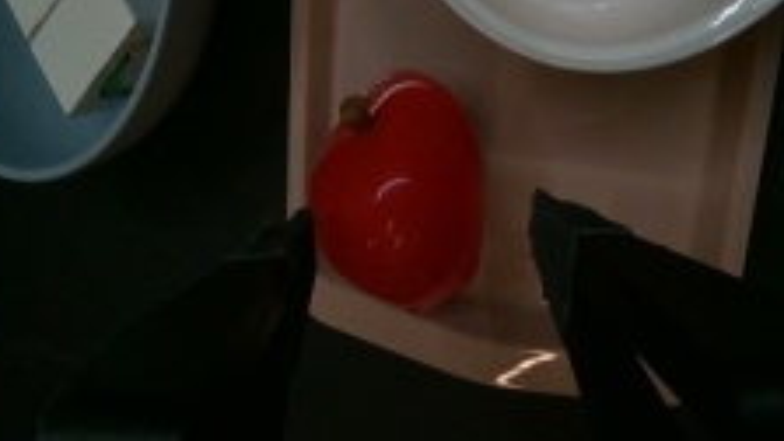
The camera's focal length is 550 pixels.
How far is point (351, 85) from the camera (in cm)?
20.3
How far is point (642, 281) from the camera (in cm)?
9.6
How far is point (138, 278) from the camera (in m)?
0.245
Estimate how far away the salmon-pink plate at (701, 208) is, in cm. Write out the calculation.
True size ≈ 15.8 cm
Edge pixels: (291, 54), (763, 137)
Apparent size = √((763 − 291)² + (137 − 54)²) = 479 px
Depth = focal length × true size / apparent size = 550 × 15.8 / 479 = 18.1 cm
